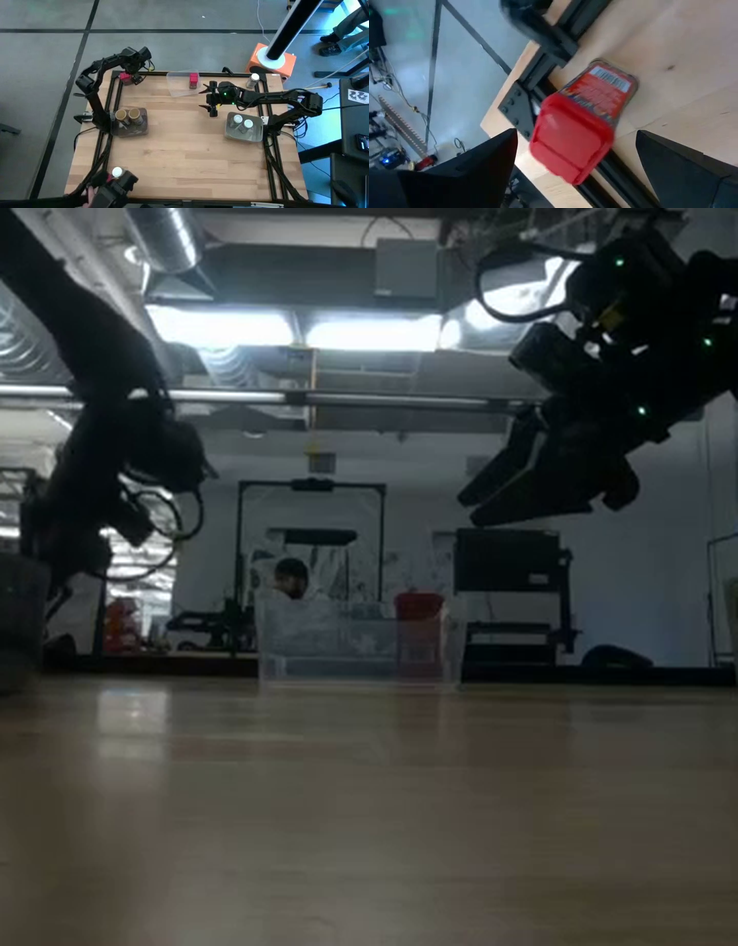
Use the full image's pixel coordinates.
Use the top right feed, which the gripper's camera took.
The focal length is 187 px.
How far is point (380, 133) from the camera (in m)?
3.521
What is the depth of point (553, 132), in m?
0.115
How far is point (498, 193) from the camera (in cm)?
8.2
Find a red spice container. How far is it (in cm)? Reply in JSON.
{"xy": [582, 130], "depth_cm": 10.2}
